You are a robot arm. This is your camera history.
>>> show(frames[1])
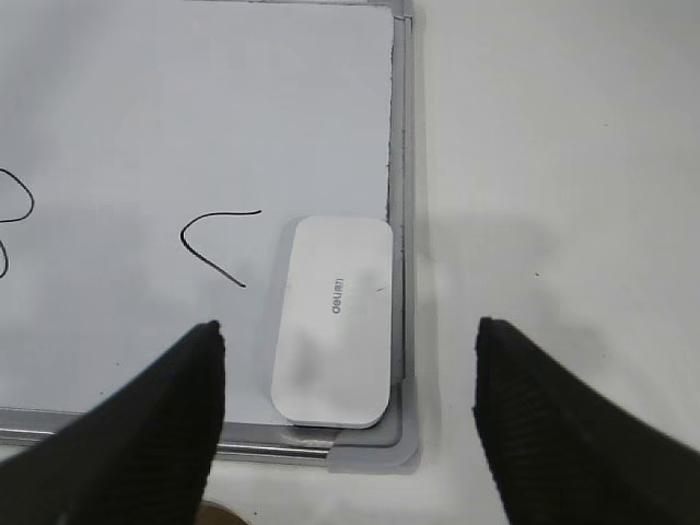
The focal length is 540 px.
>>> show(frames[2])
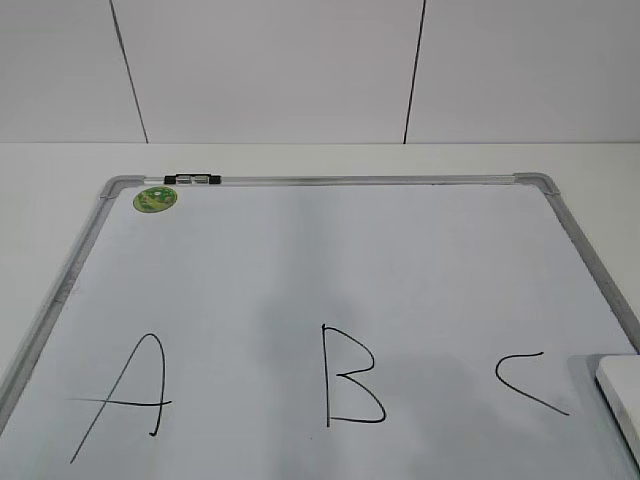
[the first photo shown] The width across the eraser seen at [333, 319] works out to 0.062 m.
